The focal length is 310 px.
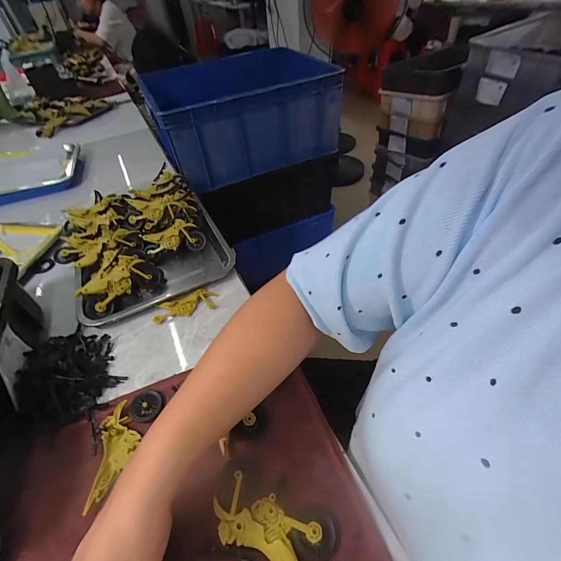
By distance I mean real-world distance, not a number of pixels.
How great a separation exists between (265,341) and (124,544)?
17.2 cm

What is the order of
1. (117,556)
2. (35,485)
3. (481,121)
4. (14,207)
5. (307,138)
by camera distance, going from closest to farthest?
1. (117,556)
2. (35,485)
3. (14,207)
4. (307,138)
5. (481,121)

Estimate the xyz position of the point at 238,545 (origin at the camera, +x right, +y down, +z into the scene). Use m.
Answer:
(-0.037, 0.234, 0.270)

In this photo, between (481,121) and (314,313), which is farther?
(481,121)

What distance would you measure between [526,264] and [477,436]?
106 mm

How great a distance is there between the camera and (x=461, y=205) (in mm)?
192

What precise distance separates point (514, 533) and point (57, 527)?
382 millimetres

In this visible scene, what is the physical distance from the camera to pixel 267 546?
0.873ft

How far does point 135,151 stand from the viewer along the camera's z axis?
2.933ft

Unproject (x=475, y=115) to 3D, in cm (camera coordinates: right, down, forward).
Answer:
(74.3, -63.0, 116.3)

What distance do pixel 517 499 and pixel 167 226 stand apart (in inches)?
23.04

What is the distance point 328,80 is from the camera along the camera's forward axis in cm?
84.1

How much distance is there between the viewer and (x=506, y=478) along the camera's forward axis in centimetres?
17.1

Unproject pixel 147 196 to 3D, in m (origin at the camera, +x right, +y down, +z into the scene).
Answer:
(-0.286, -0.180, 0.656)

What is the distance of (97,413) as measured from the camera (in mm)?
374

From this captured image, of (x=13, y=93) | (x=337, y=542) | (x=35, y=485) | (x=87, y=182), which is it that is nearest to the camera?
(x=337, y=542)

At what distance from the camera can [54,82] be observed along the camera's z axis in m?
1.506

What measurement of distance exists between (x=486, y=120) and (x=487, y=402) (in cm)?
135.5

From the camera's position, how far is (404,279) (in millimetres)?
233

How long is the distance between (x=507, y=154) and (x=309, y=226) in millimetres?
1018

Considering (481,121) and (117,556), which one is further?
(481,121)

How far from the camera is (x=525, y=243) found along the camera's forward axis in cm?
17.2

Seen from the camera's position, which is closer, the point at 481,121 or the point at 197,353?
the point at 197,353
